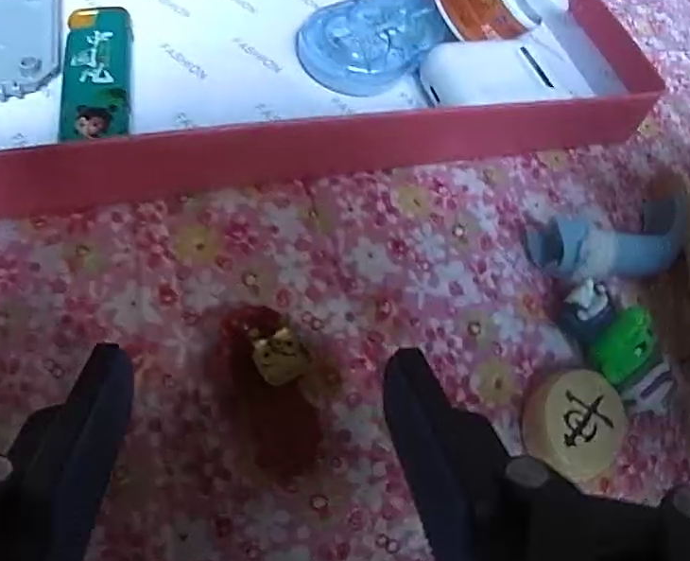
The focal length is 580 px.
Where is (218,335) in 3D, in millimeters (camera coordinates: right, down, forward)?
(-32, 14, 146)

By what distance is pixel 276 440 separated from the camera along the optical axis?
13.7 centimetres

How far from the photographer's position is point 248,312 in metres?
0.151

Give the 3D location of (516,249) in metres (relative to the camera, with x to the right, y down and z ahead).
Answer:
(0.055, -0.009, 0.181)

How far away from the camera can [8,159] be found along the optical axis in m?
0.124

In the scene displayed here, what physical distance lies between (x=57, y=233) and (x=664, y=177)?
233mm

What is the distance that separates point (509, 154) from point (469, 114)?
0.130 feet

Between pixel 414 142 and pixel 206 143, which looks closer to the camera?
pixel 206 143

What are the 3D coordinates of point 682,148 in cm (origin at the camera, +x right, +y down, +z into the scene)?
(16.0, -5.5, 23.3)

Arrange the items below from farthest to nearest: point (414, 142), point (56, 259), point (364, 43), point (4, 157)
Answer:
1. point (364, 43)
2. point (414, 142)
3. point (56, 259)
4. point (4, 157)

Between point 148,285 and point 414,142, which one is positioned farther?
point 414,142

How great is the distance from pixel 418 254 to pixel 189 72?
10.0 centimetres

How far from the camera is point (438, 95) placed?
19.2 cm

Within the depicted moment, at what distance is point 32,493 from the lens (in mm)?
69

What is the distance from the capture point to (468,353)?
0.160 metres

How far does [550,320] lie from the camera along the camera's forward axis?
0.562 feet

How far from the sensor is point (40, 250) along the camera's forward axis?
0.473 feet

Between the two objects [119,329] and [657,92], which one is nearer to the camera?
[119,329]

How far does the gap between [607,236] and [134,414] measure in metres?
0.143

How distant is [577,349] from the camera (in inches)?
6.64

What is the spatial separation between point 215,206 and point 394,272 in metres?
0.055

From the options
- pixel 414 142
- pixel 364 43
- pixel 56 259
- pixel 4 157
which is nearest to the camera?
pixel 4 157

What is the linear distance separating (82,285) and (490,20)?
0.559ft
